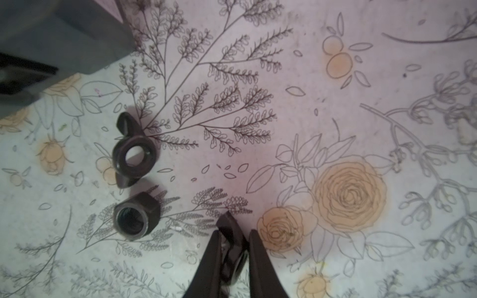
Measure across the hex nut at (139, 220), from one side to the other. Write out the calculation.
Actual size ≈ 2.1 cm
Edge pixels: (128, 198), (146, 234)
Size in pixels = sqrt((146 - 128)^2 + (234 - 198)^2) = 40 px
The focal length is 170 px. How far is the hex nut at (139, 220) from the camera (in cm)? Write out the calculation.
Depth = focal length * actual size / size in pixels = 170 * 2.1 / 40 = 8.9 cm
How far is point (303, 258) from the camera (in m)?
0.098
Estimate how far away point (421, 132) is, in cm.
8.6
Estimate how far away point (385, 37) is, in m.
0.082
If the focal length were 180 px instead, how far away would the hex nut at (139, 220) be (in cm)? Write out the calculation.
Depth = focal length * actual size / size in pixels = 180 * 2.1 / 40 = 9.4 cm
